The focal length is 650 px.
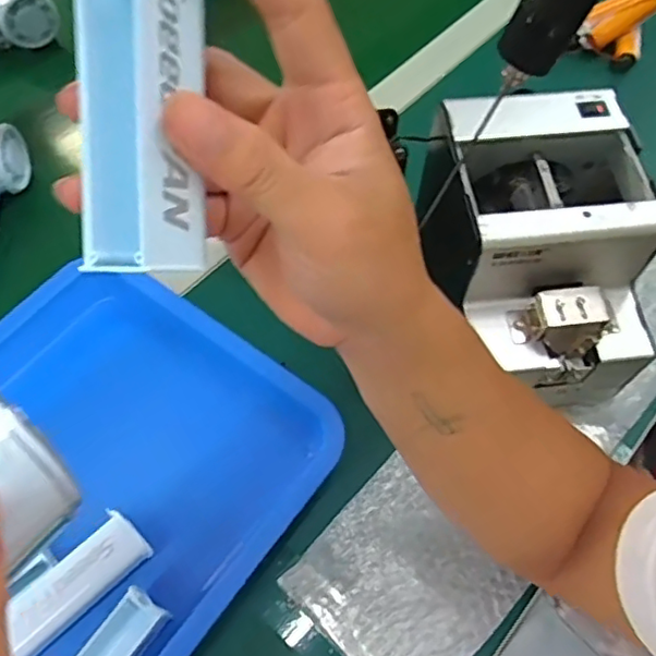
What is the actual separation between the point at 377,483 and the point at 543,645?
240mm

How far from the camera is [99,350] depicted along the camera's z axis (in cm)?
49.4

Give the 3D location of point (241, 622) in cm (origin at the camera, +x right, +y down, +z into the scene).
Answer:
(-5.6, 19.0, 41.5)

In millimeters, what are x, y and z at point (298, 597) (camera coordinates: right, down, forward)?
(-20, 178, 424)

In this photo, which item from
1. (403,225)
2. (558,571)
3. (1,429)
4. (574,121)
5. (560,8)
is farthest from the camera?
(574,121)

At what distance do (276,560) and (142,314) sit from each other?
0.210 meters

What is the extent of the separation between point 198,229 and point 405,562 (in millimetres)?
305

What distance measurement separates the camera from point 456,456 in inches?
12.30

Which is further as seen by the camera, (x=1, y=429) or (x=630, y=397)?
(x=630, y=397)

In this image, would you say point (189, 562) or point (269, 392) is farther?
point (269, 392)

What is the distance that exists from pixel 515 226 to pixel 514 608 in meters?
0.245

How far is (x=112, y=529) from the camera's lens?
1.360 feet

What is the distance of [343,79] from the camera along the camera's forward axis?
0.216 metres

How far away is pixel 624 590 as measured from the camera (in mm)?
320

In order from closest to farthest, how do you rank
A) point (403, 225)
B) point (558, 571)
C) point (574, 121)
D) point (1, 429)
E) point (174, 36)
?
point (1, 429) → point (174, 36) → point (403, 225) → point (558, 571) → point (574, 121)

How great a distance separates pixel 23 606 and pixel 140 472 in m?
0.113

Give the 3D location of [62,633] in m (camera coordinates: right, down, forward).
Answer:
(-0.159, 0.183, 0.388)

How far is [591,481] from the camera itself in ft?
1.170

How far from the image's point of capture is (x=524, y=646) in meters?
0.546

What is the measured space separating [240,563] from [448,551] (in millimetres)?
139

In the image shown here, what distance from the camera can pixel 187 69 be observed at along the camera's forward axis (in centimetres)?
18.9

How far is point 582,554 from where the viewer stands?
36.7 centimetres

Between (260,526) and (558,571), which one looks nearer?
(558,571)
